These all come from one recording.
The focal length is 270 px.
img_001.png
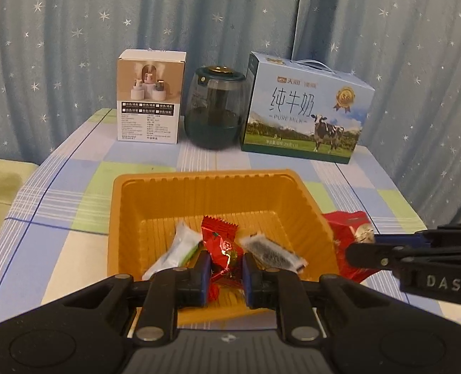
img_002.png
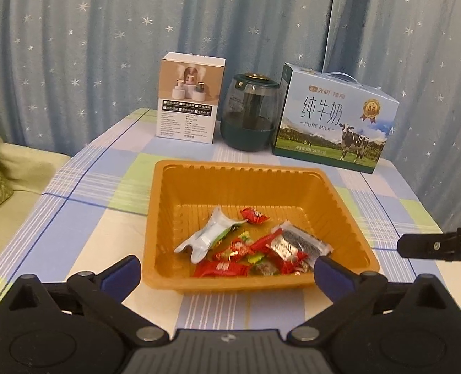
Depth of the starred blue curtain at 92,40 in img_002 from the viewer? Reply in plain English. The distance from the camera to the starred blue curtain at 92,40 in img_002 is 663 mm.
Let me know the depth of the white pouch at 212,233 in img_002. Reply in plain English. The estimated depth of the white pouch at 212,233 in img_002 from the camera is 337 mm.
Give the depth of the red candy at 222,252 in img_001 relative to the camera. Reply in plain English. The distance between the lens and the red candy at 222,252 in img_001 is 151 mm.
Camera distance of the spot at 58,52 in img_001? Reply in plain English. The spot at 58,52 in img_001 has a depth from the camera of 593 mm.
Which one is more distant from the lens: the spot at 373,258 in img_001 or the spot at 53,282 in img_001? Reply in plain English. Ranking the spot at 373,258 in img_001 and the spot at 53,282 in img_001 by depth, the farther comes out as the spot at 53,282 in img_001.
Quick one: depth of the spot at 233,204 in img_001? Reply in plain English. Measured from the camera, the spot at 233,204 in img_001 is 402 mm away.
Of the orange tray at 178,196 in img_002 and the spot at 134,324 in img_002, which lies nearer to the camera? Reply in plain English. Of the orange tray at 178,196 in img_002 and the spot at 134,324 in img_002, the shallower in depth is the spot at 134,324 in img_002.
